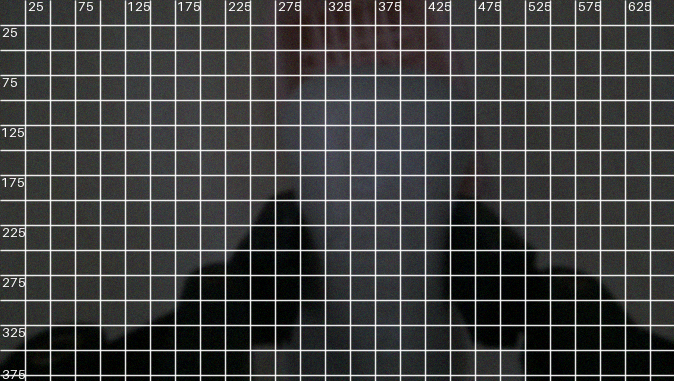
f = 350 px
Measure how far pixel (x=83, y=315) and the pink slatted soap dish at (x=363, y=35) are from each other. Around 20.7 centimetres
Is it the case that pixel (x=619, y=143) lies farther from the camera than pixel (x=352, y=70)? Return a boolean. True
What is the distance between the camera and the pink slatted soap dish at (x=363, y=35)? Around 17.9 centimetres
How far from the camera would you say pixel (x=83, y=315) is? Around 18.0 centimetres
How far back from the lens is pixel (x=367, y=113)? Around 7.1 centimetres
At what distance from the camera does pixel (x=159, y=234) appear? Around 18.4 centimetres
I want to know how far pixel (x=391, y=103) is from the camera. Around 7.2 centimetres
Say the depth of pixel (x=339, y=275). Around 7.1 centimetres
